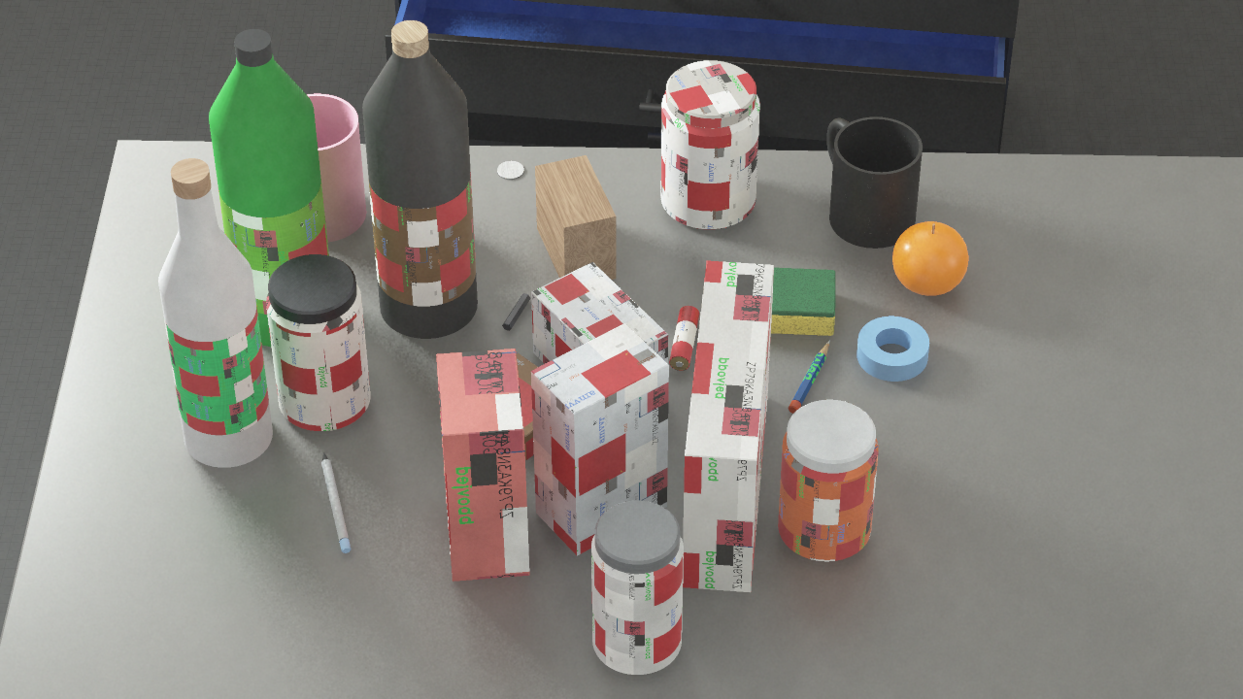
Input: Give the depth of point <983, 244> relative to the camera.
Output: about 2.59 meters
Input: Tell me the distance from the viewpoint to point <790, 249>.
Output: about 2.58 meters
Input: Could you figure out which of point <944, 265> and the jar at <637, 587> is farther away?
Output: point <944, 265>
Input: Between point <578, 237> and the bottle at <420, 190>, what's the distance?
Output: about 0.19 meters
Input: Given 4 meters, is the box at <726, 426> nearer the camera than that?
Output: yes
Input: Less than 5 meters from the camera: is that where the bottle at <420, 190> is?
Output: yes
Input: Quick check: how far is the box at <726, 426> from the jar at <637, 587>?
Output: about 0.15 meters
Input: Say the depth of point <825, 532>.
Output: about 2.28 meters
